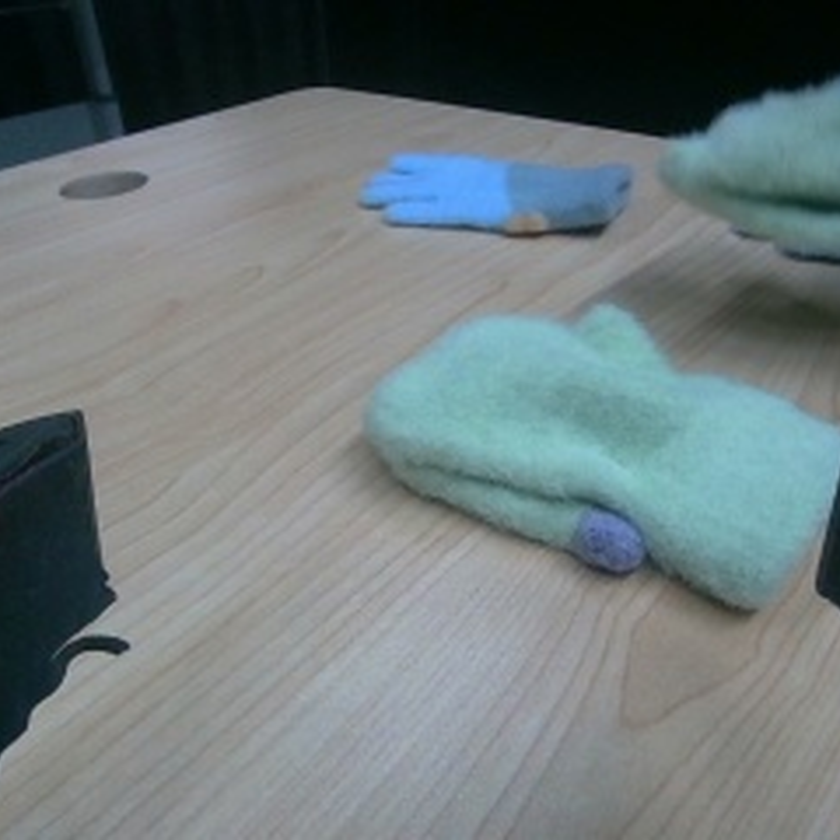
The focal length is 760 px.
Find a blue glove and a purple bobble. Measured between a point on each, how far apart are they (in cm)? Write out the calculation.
Blue glove: pixel (435, 190), depth ≈ 37.4 cm
Purple bobble: pixel (607, 547), depth ≈ 16.9 cm
Gap across the image ≈ 14.4 cm
Depth gap = 37.4 - 16.9 = 20.5 cm
Distance = √(gap across the image² + depth gap²) = √(14.4² + 20.5²) = 25.1 cm
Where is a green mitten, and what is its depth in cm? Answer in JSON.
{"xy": [540, 425], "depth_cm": 18.7}
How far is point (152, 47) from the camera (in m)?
1.674
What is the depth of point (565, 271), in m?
0.310
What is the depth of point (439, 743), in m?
0.141
